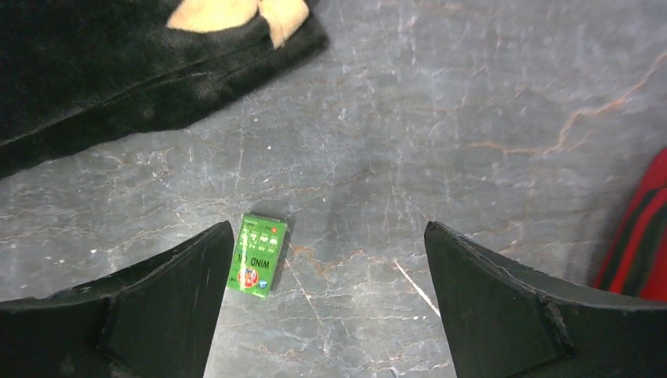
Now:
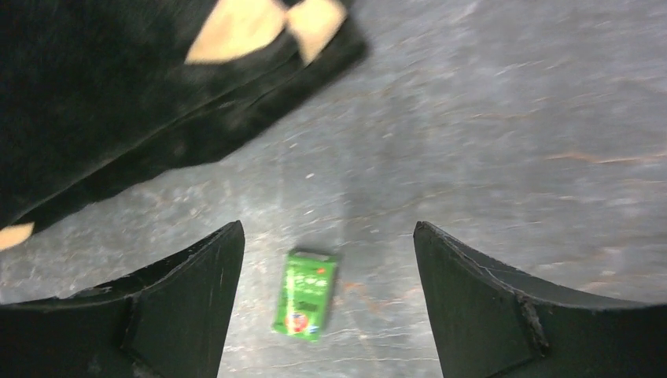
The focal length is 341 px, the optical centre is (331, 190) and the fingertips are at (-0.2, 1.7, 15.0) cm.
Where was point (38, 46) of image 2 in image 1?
out of view
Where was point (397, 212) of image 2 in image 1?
[345, 184]
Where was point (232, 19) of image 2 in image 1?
out of view
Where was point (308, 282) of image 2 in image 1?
[261, 240]
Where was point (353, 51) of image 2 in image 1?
[315, 42]
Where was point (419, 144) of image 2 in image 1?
[366, 127]
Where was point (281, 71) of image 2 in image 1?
[251, 50]
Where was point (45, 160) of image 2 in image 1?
[17, 96]
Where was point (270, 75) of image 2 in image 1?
[241, 52]
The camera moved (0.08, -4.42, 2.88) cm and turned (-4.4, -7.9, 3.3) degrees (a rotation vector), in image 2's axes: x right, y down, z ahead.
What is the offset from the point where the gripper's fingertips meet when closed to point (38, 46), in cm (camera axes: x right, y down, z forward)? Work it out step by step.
Same point in image 1: out of view, so can't triangulate
Estimated depth ≈ 15.4 cm
Right of the camera ≈ -13.4 cm
Down from the camera ≈ -6.5 cm
From the fingertips = (right, down, depth) − fingertips = (-13.4, -6.5, 15.4) − (-0.2, 1.7, 15.0) = (-13.2, -8.2, 0.4) cm
Between the fingers? no
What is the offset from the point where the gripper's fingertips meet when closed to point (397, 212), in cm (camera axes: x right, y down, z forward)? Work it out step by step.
Same point in image 1: (345, 184)
Lens distortion: small
Corrected for the turn = (345, 184) rotated by (4.4, 7.9, -3.3) degrees = (392, 155)
Shift in y = 155 − 212 = -57 px
Pixels from centre = 155 − 190 = -35 px
Depth = (focal length × move down − pixels from centre × move ahead) / shift = (341 × (-4.42) − (-35) × 2.88) / (-57) = (-1507.22 − (-100.8)) / (-57) = -1406.42 / (-57) = 24.7 cm
Right of the camera = (x − centre x) × depth / focal length = (397 − 331) × 24.7 / 341 = 4.8 cm
Down from the camera = (y − centre y) × depth / focal length = (212 − 190) × 24.7 / 341 = 1.6 cm
From the fingertips = (right, down, depth) − fingertips = (4.8, 1.6, 24.7) − (-0.2, 1.7, 15.0) = (5.0, -0.1, 9.7) cm
Between the fingers? no
